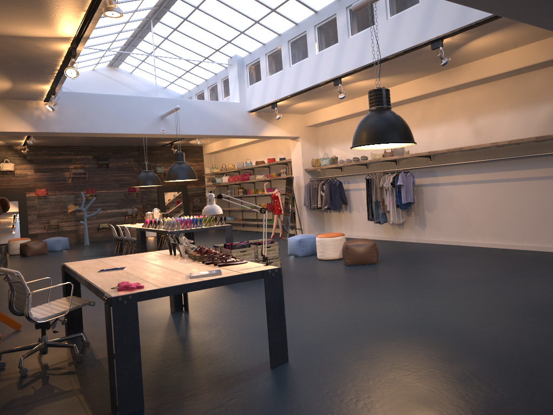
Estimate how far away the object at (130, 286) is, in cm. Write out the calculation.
Opposite edges: (111, 287), (144, 287)
Real span ≈ 22.1 cm
Span in pixels = 144 - 111 = 33 px
Focal length ≈ 470 px
Depth = focal length * real span / span in pixels = 470 * 22.1 / 33 = 314.8 cm
